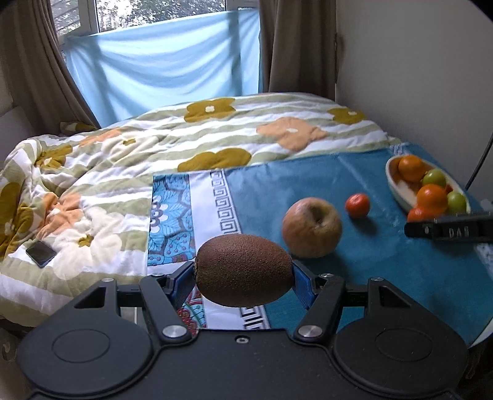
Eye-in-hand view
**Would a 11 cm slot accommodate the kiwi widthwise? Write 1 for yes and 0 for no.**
1

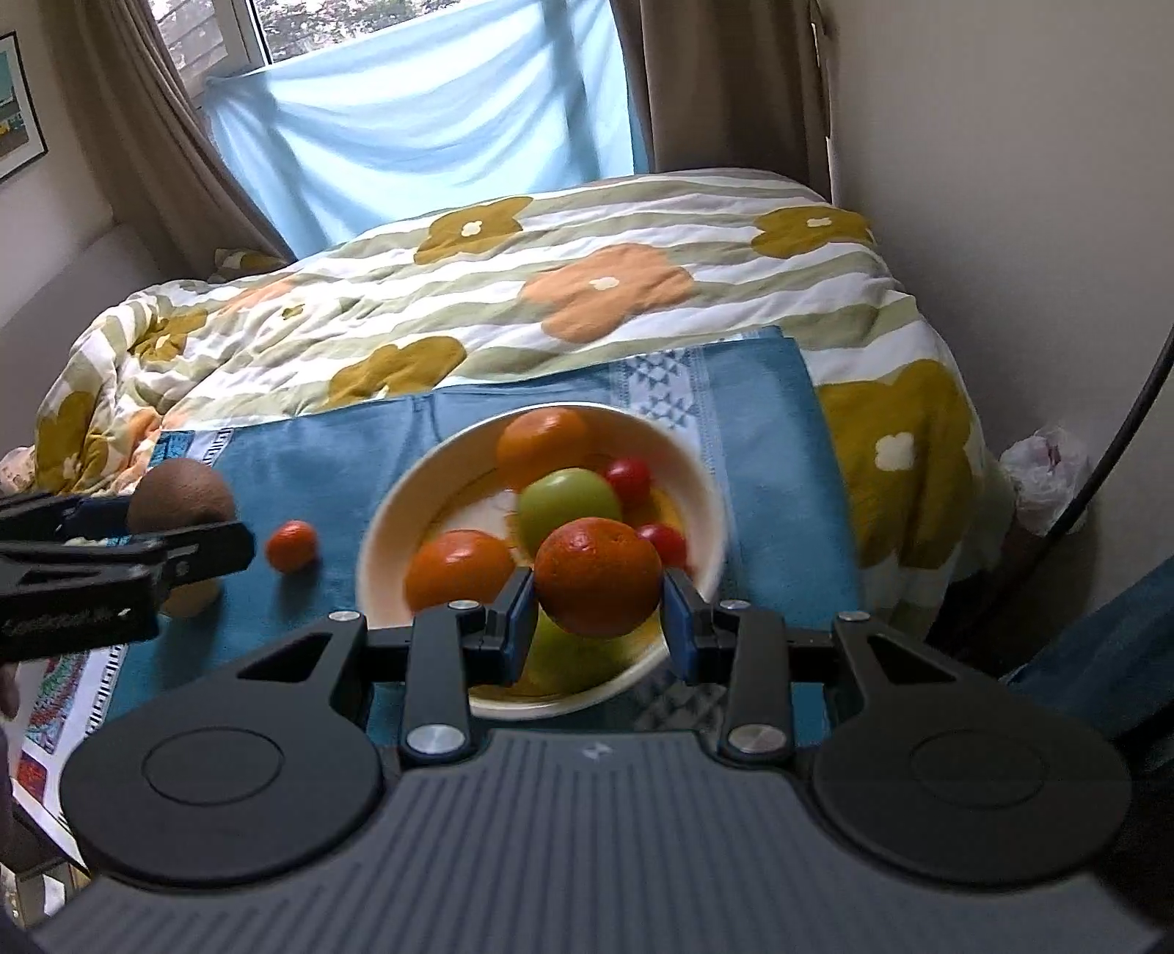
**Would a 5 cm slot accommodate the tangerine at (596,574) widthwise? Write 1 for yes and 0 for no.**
1

